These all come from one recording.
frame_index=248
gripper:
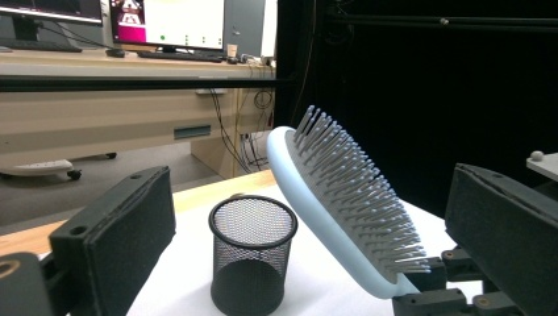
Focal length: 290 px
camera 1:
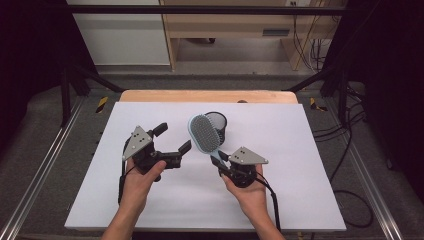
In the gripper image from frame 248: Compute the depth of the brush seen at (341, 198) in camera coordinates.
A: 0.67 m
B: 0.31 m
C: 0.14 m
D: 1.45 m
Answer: C
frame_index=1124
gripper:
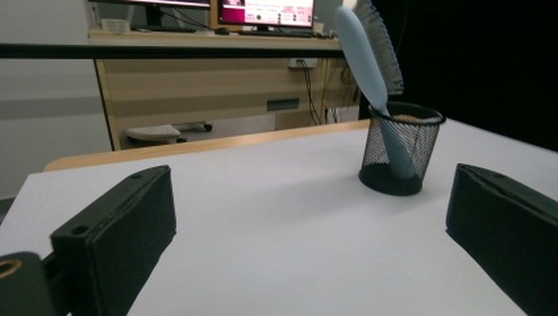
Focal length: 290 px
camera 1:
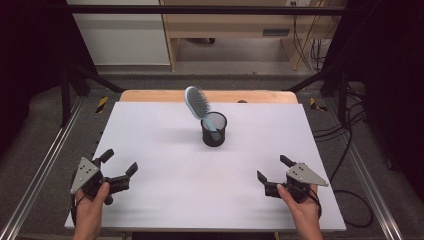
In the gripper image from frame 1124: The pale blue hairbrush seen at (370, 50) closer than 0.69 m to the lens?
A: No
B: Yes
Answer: B
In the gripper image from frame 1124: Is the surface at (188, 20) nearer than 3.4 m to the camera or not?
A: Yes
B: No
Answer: A
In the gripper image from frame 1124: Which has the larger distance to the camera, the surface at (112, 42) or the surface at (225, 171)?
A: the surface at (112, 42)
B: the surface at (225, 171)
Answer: A
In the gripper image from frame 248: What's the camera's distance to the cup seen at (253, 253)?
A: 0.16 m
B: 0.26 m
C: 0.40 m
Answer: B
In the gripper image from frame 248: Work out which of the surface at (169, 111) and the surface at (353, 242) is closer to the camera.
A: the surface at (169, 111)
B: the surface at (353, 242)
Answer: B
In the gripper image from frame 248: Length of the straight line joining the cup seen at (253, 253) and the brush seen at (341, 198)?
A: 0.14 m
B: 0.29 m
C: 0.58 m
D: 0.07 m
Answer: A
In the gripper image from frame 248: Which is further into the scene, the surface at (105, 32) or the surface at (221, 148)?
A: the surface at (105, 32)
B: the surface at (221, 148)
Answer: B
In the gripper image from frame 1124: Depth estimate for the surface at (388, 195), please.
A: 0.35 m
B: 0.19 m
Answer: A
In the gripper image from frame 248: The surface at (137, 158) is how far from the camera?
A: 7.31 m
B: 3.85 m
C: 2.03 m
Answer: C
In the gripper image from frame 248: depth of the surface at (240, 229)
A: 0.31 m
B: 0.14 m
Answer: A
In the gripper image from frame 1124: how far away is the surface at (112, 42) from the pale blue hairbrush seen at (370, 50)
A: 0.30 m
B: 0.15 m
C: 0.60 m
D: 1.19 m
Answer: D
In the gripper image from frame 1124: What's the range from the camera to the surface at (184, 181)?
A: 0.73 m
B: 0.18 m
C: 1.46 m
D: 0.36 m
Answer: D
